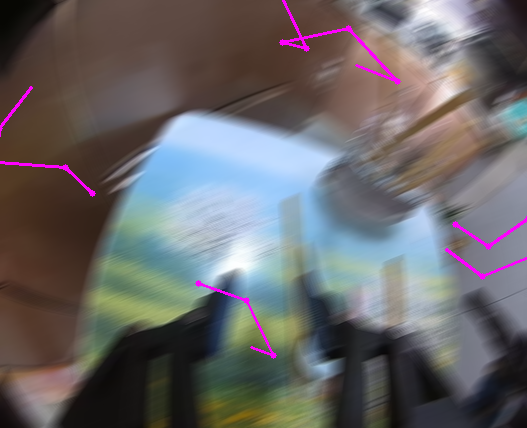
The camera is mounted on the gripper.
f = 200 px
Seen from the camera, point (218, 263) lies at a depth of 20 cm.
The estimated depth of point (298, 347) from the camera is 18 cm.
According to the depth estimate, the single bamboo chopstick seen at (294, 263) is 22 cm from the camera.
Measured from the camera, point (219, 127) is 28 cm away.
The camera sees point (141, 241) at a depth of 18 cm.
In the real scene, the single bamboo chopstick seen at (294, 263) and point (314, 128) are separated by 118 cm, point to point.
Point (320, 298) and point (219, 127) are 28 cm apart.
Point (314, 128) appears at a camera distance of 116 cm.
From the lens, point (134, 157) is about 26 cm away.
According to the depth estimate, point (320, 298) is 9 cm from the camera.
